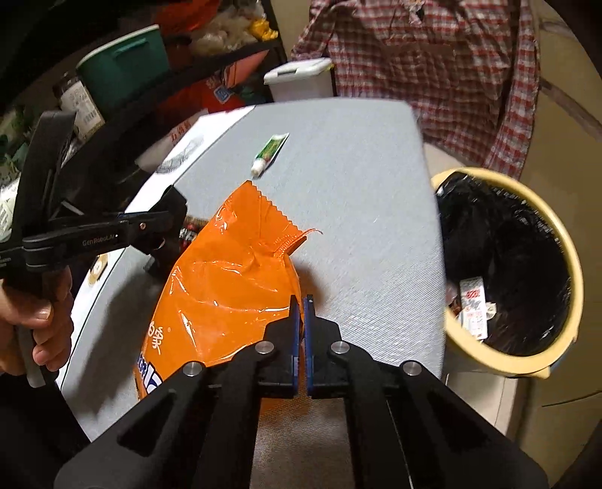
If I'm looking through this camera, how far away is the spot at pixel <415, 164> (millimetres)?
240 mm.
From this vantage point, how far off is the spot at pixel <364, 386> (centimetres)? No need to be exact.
6 cm.
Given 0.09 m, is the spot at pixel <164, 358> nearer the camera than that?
No.
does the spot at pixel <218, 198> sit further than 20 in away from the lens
No.
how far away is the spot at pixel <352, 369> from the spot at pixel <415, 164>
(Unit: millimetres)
253 mm.
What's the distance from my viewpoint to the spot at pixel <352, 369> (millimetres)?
66 mm.
